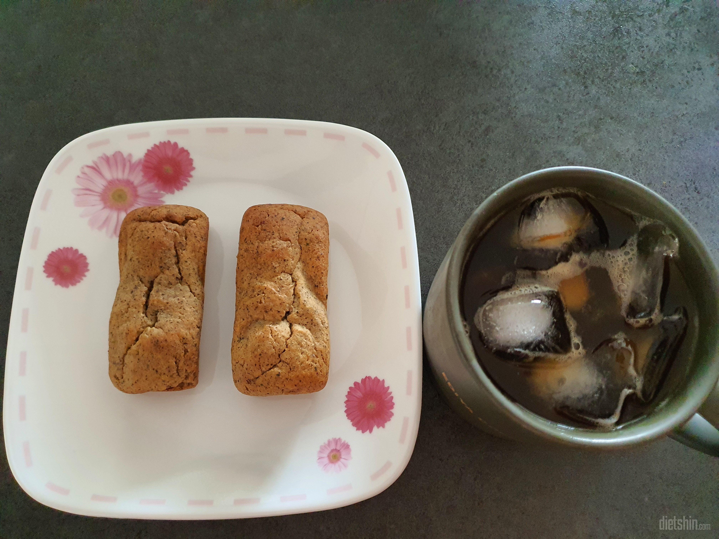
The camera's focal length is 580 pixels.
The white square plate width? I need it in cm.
18.9

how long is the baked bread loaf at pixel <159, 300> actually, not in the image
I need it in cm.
7.7

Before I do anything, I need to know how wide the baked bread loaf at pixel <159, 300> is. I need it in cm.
3.6

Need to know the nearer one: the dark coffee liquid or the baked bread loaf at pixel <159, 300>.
dark coffee liquid

